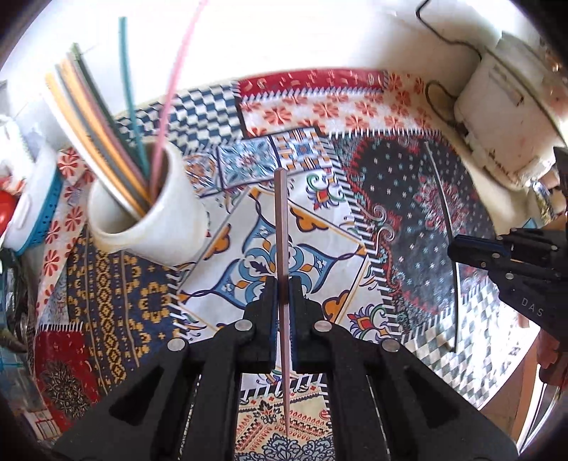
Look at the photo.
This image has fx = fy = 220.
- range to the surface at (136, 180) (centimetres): 15
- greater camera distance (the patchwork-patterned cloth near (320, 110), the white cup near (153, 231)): patchwork-patterned cloth
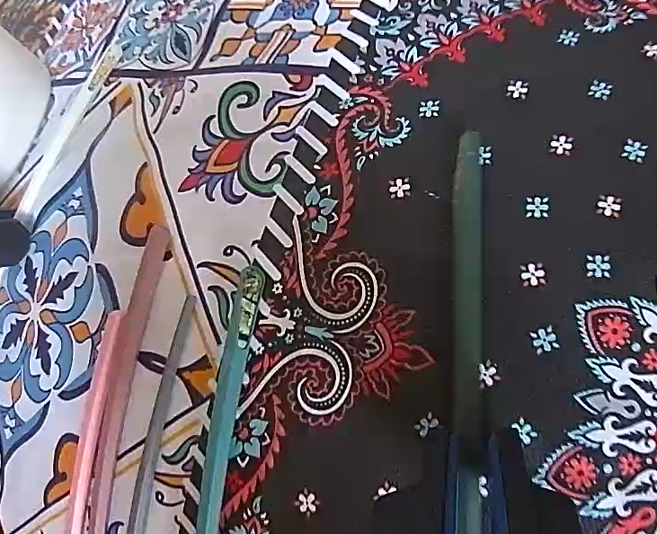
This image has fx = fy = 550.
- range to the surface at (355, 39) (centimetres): 18
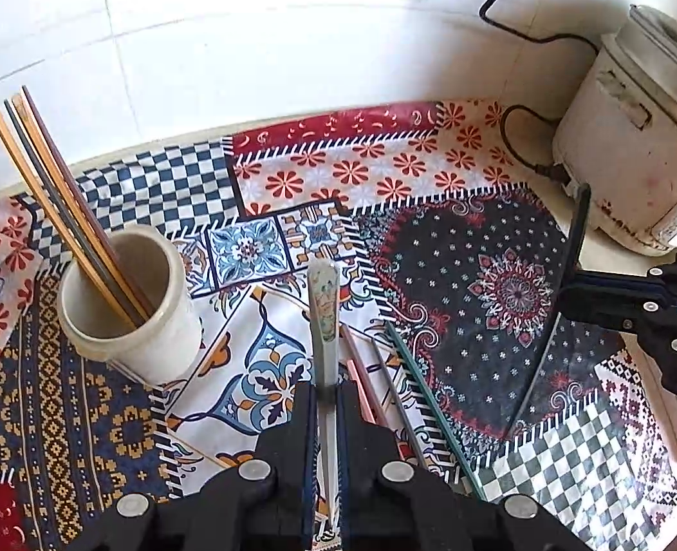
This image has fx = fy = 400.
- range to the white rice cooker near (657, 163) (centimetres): 31
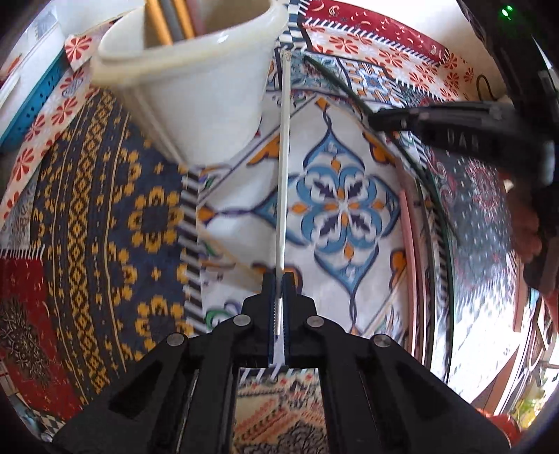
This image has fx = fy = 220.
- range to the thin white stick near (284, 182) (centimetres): 14
